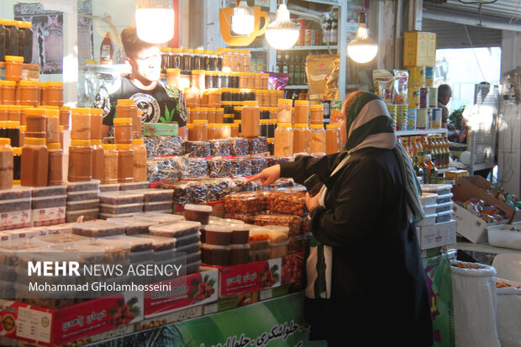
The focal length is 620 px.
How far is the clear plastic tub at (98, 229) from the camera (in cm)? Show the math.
Edges: (71, 228), (125, 228)
True size: about 20.9 cm
Size in the image = 125 - 71 = 54 px
Distance from the camera = focal length * true size / size in the image = 620 * 20.9 / 54 = 240.0 cm
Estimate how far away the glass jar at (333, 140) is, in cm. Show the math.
Edges: (332, 123), (333, 153)
True size: about 20.5 cm
Size in the image = sqrt((333 - 332)^2 + (153 - 123)^2) = 30 px
Distance from the camera = focal length * true size / size in the image = 620 * 20.5 / 30 = 423.7 cm
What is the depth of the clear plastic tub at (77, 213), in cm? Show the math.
Edges: (65, 217), (98, 213)
True size: about 14.2 cm
Size in the image = sqrt((98 - 65)^2 + (217 - 213)^2) = 33 px
Distance from the camera = focal length * true size / size in the image = 620 * 14.2 / 33 = 266.8 cm
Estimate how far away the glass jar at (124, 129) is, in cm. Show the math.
Edges: (122, 118), (122, 144)
True size: about 12.1 cm
Size in the image = 144 - 118 = 26 px
Distance from the camera = focal length * true size / size in the image = 620 * 12.1 / 26 = 288.5 cm
